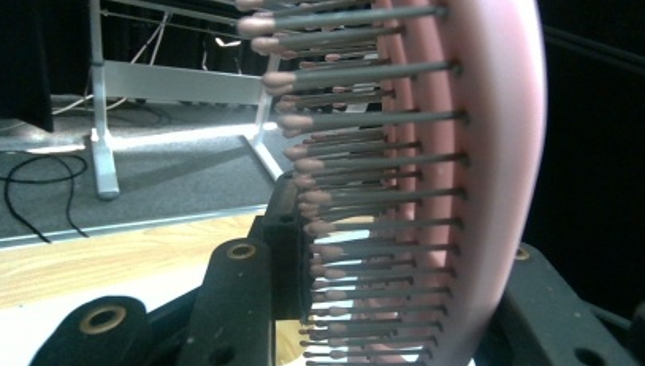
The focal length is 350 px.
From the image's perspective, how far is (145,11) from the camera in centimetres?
150.4

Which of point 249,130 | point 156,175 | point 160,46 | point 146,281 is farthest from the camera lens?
point 249,130

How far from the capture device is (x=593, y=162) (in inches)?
36.76

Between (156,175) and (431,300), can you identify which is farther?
(156,175)

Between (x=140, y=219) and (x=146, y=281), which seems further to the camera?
(x=140, y=219)

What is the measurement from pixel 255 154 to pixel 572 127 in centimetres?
138.0

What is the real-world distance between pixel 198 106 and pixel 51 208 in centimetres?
109.1

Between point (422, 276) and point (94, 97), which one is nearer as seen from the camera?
point (422, 276)

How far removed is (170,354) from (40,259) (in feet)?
1.39

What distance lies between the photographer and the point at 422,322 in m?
0.07

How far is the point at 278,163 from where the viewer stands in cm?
181.9

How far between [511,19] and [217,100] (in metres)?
1.77

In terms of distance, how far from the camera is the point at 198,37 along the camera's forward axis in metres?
1.65

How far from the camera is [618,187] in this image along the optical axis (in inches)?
34.74

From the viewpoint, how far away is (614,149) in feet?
2.92

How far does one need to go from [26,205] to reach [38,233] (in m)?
0.15

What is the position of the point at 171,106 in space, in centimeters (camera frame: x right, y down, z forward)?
(-87.3, -44.1, 199.9)

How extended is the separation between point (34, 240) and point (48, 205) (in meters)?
0.17

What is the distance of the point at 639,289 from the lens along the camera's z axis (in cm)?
84.8

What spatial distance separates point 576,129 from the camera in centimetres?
97.0

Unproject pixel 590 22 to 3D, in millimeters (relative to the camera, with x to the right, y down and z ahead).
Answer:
(738, -441, 939)

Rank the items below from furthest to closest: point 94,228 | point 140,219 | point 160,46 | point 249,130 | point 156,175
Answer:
point 249,130 > point 160,46 > point 156,175 > point 140,219 > point 94,228

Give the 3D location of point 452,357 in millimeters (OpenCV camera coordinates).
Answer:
(26, 35, 69)
